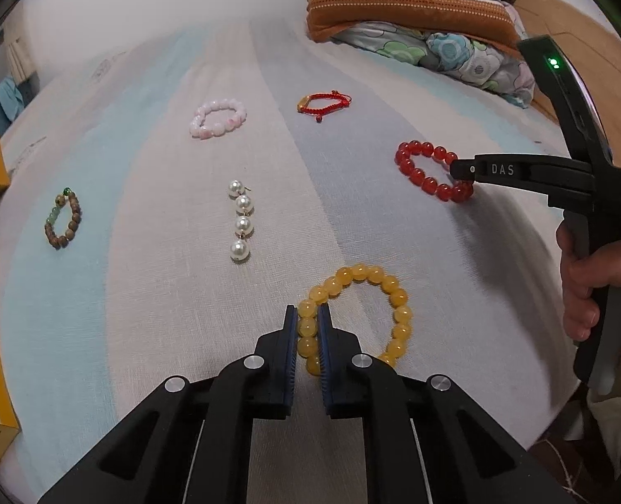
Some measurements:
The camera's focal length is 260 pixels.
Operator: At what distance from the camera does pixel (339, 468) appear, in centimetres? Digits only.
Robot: 8.5
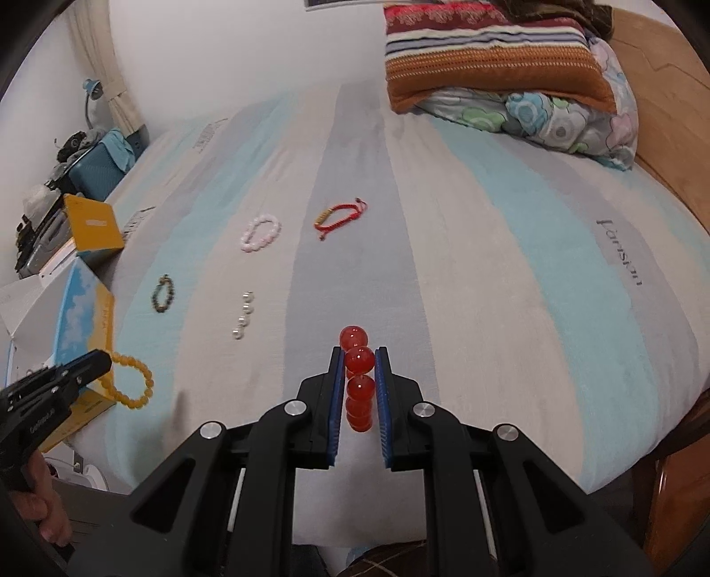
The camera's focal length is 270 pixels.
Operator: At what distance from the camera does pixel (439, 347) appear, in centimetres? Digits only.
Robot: 25.8
